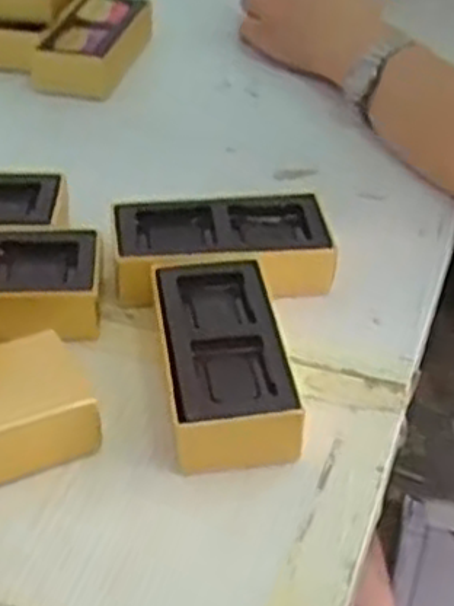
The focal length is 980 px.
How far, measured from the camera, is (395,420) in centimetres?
45.7

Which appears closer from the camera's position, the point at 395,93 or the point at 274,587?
the point at 274,587

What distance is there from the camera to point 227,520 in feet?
1.33

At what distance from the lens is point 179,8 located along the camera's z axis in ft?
3.11

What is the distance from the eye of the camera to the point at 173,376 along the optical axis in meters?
0.42

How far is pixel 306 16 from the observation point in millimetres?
726

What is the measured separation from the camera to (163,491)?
416 millimetres

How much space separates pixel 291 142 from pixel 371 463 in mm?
276

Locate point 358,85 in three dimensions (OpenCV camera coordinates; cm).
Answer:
(8.5, -14.0, 64.7)

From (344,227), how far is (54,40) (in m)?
0.30

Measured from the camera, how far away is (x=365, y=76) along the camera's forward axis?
64.3 centimetres

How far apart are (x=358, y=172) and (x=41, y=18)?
0.27m

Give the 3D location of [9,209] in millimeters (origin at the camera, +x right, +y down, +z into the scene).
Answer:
(-123, -52, 554)

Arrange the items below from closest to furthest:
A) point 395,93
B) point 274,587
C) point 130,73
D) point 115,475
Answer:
point 274,587
point 115,475
point 395,93
point 130,73

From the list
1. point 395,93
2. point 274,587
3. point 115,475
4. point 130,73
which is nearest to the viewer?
point 274,587

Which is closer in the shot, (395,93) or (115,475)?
(115,475)

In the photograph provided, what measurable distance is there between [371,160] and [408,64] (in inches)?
2.72

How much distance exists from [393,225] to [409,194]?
38mm

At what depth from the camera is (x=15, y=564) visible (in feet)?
1.27

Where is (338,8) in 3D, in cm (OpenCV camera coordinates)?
(7.9, -20.8, 71.1)

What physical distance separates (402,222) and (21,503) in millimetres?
283

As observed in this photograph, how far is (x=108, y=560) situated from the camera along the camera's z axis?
38.9 cm

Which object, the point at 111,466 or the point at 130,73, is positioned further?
the point at 130,73
